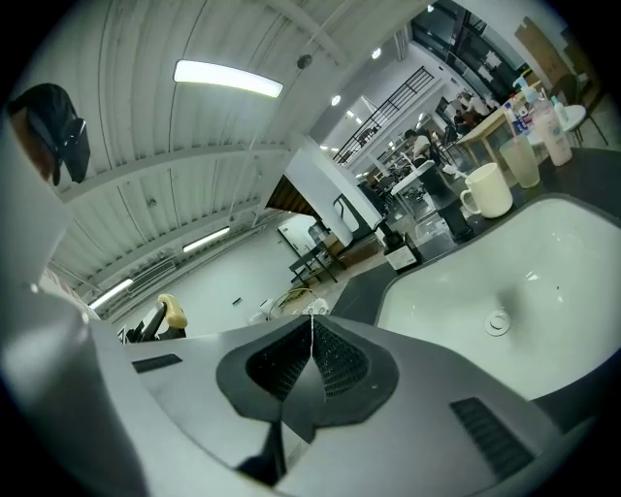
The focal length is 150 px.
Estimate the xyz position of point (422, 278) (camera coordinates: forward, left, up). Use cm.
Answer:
(28.1, -25.0, -8.3)

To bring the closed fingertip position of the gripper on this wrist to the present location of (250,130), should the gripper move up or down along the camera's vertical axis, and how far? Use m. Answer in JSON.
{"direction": "up", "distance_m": 1.768}

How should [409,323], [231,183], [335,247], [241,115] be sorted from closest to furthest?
[409,323] → [241,115] → [231,183] → [335,247]

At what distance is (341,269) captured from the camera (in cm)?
322.1

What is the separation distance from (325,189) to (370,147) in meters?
5.30

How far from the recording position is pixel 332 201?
3.23m

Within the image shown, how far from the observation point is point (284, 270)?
4804mm

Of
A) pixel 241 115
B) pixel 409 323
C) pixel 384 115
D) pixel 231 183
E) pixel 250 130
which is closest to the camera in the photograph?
pixel 409 323

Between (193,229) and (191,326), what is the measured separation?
236.3cm

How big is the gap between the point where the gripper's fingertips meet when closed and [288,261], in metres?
5.00

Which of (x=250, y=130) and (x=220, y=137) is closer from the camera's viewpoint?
(x=220, y=137)

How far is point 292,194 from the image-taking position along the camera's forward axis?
4178mm

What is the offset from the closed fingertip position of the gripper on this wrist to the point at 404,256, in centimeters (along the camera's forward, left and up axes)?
(21.3, -22.9, 1.6)

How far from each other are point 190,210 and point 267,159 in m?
1.80

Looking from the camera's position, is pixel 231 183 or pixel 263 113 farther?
pixel 231 183

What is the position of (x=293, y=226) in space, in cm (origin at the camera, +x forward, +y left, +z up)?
(496.4, 63.6, 51.1)

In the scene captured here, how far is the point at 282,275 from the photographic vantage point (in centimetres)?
468.9

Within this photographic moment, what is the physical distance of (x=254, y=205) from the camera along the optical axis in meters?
3.67

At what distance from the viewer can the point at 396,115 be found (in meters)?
4.83

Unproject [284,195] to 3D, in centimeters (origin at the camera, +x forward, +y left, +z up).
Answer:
(411.7, 79.5, 133.8)

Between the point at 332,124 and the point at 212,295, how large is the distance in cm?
773.2

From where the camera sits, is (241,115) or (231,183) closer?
(241,115)

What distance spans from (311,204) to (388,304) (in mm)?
3003

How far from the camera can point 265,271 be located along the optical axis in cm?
443.5

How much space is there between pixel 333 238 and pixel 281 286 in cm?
244.2

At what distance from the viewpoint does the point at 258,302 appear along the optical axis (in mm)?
3920

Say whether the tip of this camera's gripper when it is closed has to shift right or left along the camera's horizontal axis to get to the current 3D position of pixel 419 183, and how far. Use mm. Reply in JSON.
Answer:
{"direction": "right", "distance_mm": 1438}
